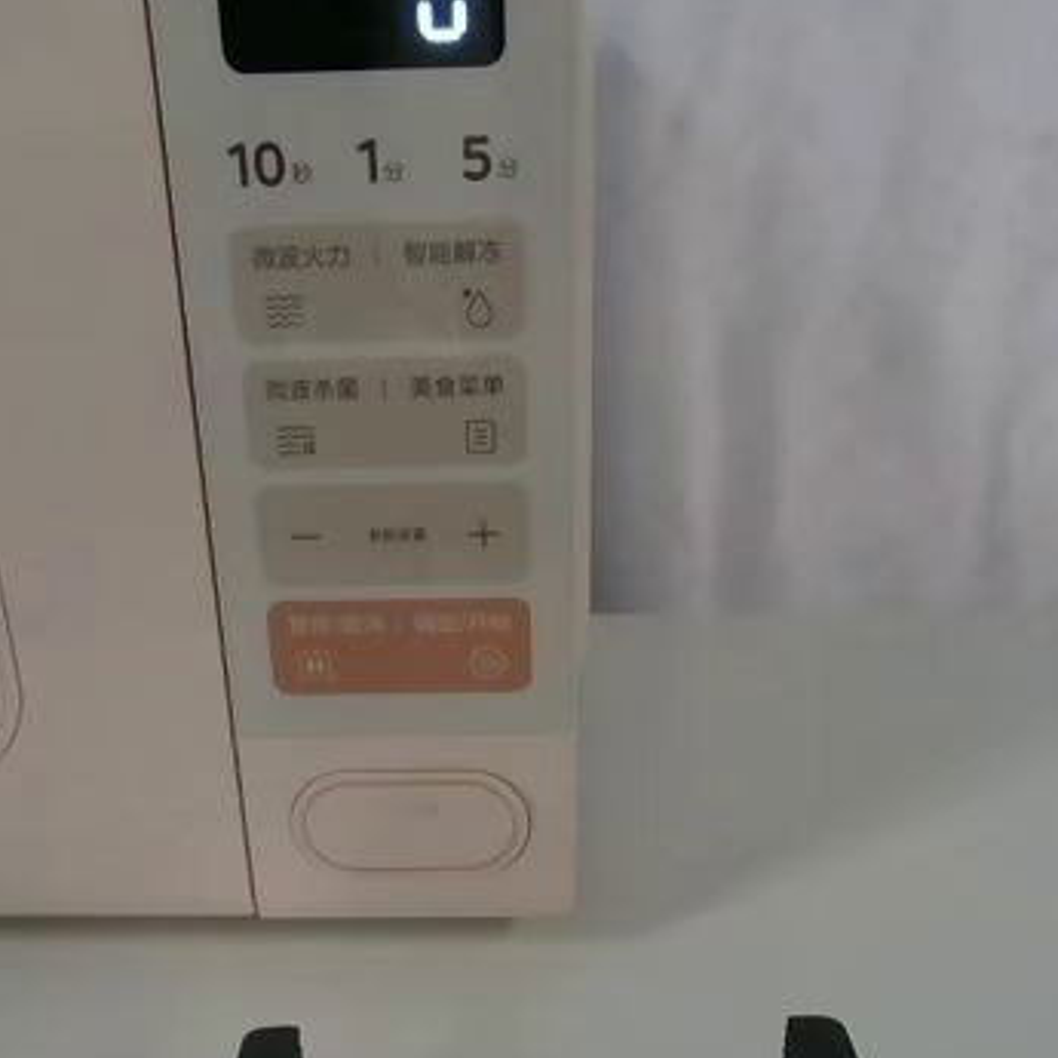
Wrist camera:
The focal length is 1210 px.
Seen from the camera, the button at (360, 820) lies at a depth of 0.294 metres.
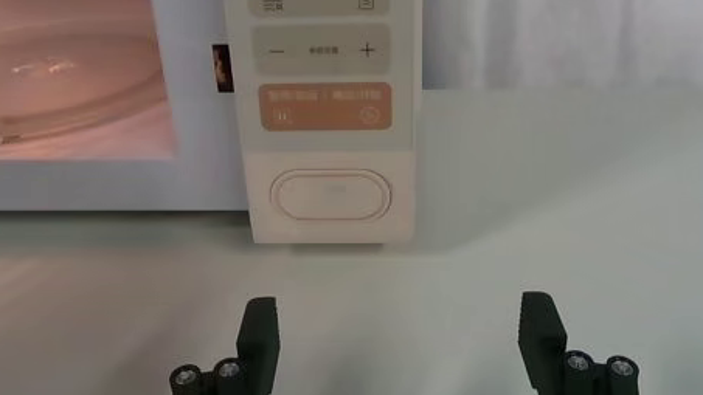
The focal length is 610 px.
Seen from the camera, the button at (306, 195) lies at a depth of 0.295 metres.
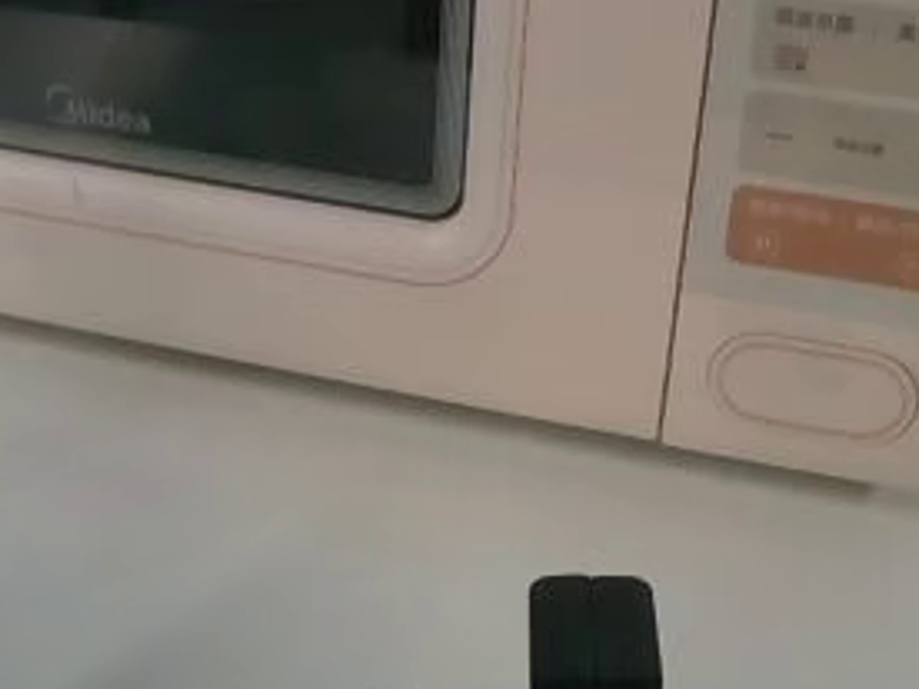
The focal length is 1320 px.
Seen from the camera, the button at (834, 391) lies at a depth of 0.368 metres.
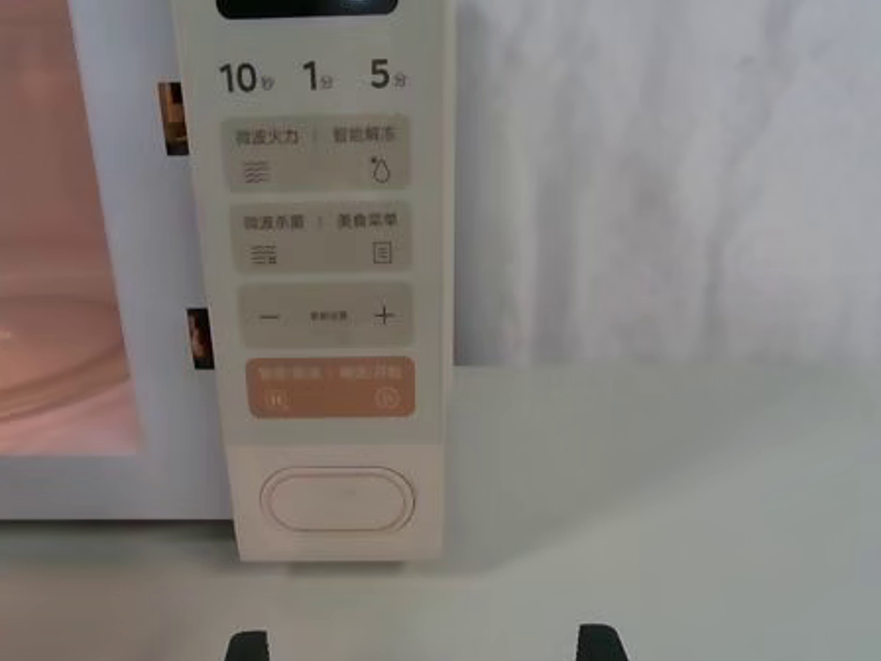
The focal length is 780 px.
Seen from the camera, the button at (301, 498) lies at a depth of 0.294 metres.
